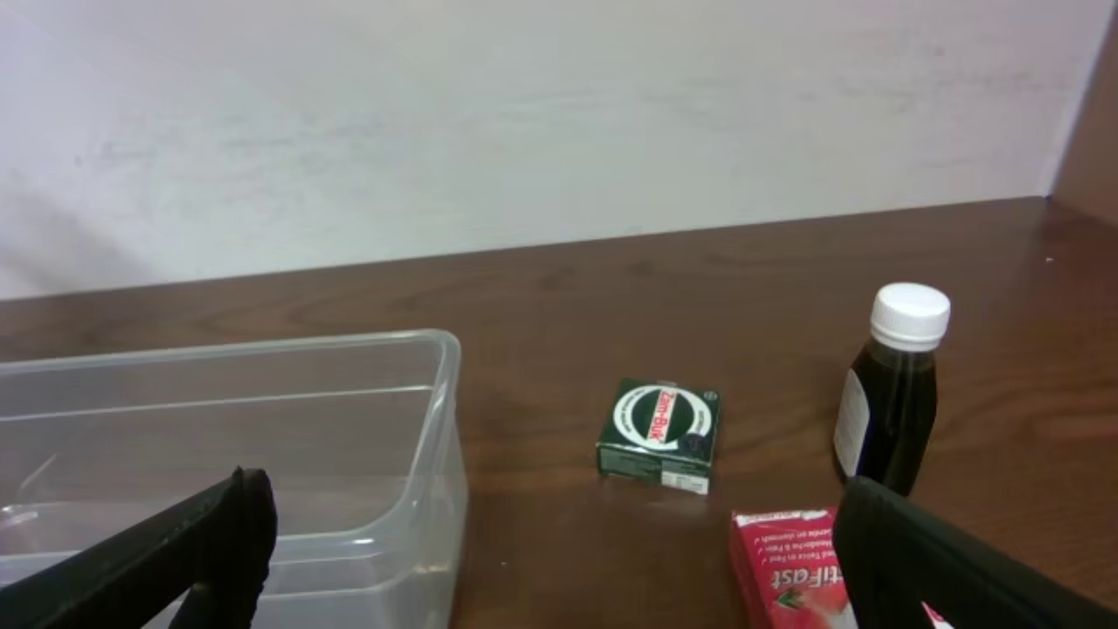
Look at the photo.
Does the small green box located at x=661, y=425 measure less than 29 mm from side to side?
no
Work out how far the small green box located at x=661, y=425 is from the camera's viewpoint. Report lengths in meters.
0.322 m from the camera.
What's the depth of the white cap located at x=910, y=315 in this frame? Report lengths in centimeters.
Its depth is about 24.7 cm.
